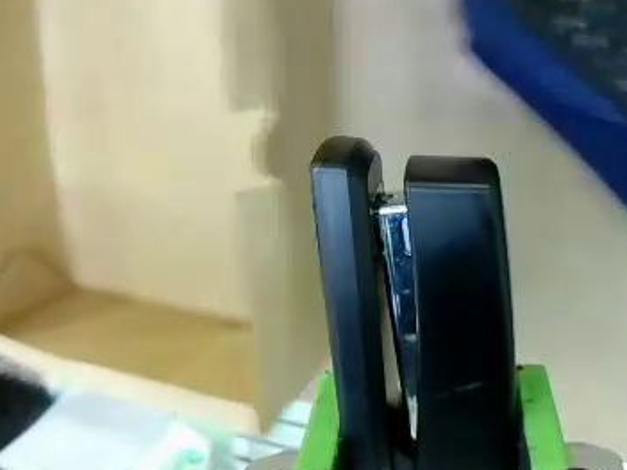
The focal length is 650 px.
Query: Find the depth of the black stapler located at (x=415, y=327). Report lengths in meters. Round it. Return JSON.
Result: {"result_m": 0.12}
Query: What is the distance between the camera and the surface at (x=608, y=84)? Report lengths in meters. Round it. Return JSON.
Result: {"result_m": 0.16}
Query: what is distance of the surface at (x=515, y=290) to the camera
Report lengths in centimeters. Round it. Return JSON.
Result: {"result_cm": 28}
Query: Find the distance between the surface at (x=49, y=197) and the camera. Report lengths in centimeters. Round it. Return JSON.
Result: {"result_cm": 37}
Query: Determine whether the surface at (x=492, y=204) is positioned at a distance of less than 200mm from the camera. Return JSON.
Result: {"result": true}
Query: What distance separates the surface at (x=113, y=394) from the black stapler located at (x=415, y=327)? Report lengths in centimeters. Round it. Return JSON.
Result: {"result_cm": 22}
